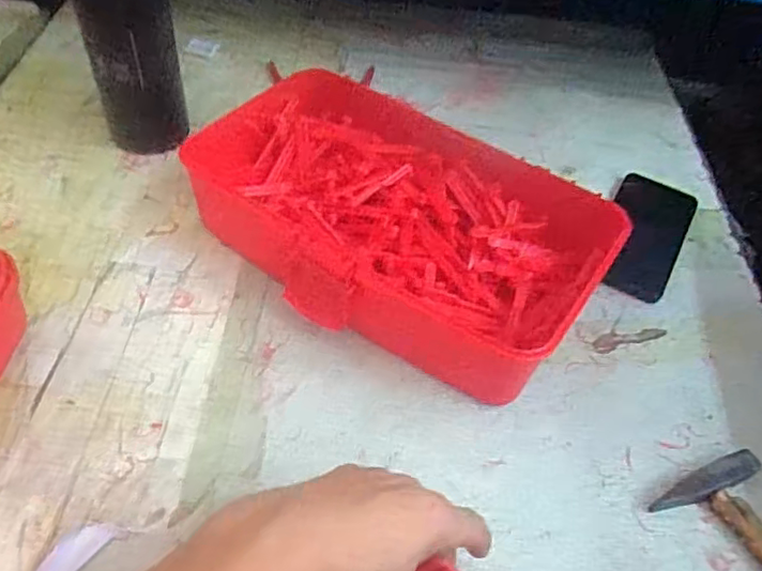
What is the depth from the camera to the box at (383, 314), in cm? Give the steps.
Edge pixels: (216, 119), (576, 320)
Physical size across the view ≈ 36.5 cm
Apparent size = sqrt((576 - 216)^2 + (320 - 119)^2) = 412 px
Focal length ≈ 640 px
Depth = focal length * physical size / apparent size = 640 * 36.5 / 412 = 56.7 cm
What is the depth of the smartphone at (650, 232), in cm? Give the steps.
Edge pixels: (662, 183), (619, 292)
Physical size across the view ≈ 11.6 cm
Apparent size = sqrt((662 - 619)^2 + (292 - 183)^2) = 117 px
Depth = focal length * physical size / apparent size = 640 * 11.6 / 117 = 63.5 cm
